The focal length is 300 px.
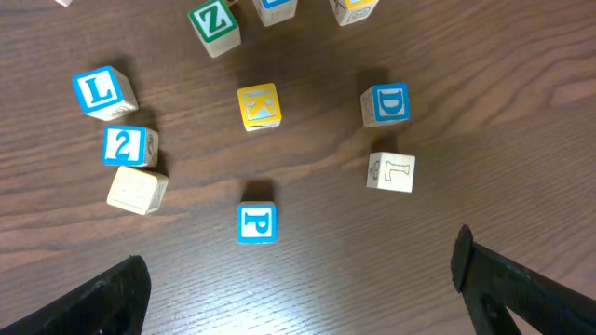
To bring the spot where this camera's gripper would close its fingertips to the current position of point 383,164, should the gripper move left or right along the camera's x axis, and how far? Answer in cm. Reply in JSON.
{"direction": "right", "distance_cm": 7.2}

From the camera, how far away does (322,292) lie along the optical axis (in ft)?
0.884

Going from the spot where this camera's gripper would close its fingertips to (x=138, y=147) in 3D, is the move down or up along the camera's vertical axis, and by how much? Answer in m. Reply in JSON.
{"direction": "up", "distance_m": 0.049}

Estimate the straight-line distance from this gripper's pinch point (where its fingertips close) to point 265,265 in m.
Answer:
0.179

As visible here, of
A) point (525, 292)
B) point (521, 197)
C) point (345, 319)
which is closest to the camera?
point (525, 292)

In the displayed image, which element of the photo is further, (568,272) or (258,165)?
(568,272)

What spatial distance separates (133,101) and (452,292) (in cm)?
33.2

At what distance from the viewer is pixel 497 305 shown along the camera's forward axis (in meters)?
0.078

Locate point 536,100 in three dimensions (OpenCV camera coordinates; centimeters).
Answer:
(24.3, -6.6, 30.1)

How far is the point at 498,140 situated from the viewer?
0.294 metres

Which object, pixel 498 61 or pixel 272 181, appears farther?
pixel 498 61

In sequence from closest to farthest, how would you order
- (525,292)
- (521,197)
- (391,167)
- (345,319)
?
(525,292) → (391,167) → (345,319) → (521,197)

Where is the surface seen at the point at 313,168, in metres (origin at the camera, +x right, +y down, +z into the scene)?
(0.016, 0.002, 0.272)

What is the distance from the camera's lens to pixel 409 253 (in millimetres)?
280

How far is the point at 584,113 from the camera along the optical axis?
30.6 cm

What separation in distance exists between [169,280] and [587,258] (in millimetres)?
401

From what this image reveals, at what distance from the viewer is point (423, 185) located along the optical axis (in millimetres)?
284

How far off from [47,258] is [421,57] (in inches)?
14.69

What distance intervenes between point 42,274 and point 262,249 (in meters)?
0.179

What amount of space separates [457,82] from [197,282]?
304 millimetres

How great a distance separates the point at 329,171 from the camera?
274 mm

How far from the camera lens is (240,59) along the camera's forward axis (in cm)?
26.8

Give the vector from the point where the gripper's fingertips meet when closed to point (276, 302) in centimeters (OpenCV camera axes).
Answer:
(-1.6, 8.5, 17.0)

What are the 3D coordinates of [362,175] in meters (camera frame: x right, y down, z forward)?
(0.062, 0.008, 0.277)

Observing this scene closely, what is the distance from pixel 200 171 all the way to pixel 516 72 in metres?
0.321

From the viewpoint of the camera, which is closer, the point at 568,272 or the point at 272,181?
the point at 272,181

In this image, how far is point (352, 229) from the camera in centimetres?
27.5
